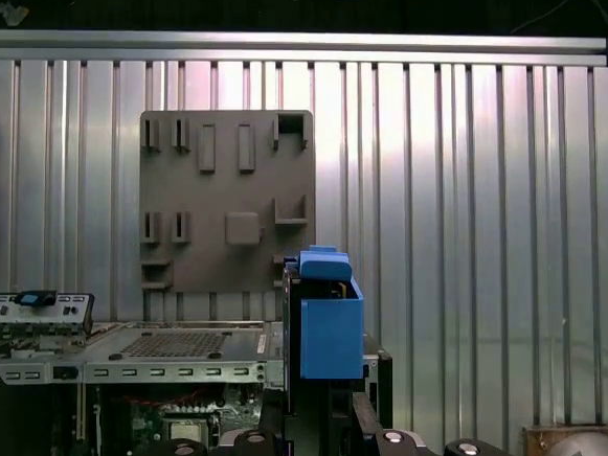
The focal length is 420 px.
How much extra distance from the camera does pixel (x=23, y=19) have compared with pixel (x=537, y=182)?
It's 76.0 centimeters deeper.

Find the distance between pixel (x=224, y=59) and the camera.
50.4 centimeters from the camera.

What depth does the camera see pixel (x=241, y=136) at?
48.6 centimeters.

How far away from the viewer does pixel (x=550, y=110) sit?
That's 53.0 centimeters.

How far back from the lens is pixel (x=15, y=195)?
It's 48.2 centimeters away.

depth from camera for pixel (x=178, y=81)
Maybe 50.2 centimeters.

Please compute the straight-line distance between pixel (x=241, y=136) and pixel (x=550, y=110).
The distance is about 39.1 centimeters.

